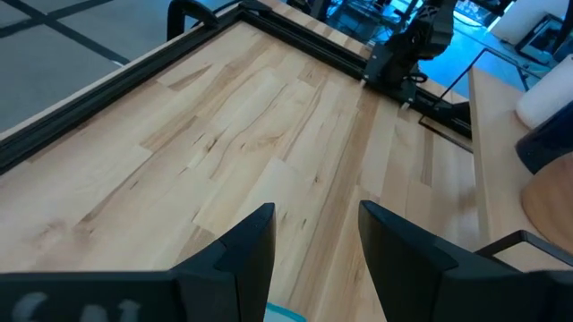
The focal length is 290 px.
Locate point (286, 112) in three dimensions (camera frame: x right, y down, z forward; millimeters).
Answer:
(-6, -90, 505)

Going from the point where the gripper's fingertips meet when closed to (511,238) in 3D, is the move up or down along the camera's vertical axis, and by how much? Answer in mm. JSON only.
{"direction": "down", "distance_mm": 40}

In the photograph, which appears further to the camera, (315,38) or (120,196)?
(315,38)

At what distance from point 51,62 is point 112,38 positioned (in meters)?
0.386

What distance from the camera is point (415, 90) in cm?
66.3

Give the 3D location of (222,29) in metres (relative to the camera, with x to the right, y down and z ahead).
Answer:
(-0.138, -0.280, 0.597)

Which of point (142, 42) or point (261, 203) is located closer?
point (261, 203)

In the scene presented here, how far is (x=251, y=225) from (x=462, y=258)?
0.053 metres

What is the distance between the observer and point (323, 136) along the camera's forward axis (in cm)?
49.7

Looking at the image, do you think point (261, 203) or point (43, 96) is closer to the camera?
point (261, 203)

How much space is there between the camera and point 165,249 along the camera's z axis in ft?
1.001

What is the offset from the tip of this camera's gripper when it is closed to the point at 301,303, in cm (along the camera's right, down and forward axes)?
(0.3, 13.3, 20.5)

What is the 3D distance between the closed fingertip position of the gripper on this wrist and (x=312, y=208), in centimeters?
29.2

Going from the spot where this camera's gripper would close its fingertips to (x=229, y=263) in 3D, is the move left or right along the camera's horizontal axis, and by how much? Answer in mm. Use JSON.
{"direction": "left", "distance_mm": 23}

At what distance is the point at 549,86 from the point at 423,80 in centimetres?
28.7

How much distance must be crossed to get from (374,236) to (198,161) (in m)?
0.332

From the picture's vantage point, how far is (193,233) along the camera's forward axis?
32.5 centimetres

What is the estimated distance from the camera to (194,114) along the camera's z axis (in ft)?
1.428

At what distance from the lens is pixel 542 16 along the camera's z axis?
12.418 ft

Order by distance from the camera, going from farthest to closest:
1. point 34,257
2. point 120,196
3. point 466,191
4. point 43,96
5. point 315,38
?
point 43,96, point 315,38, point 466,191, point 120,196, point 34,257

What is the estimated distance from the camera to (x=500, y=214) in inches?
10.98

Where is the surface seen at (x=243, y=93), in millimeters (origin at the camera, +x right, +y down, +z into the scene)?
(-80, -122, 501)

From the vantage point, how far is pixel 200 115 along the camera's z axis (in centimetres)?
43.7

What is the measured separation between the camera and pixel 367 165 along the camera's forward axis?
488 mm

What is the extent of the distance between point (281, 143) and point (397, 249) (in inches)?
15.17

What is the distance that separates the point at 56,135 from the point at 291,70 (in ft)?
1.340

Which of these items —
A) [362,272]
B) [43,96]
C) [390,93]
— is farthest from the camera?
[43,96]
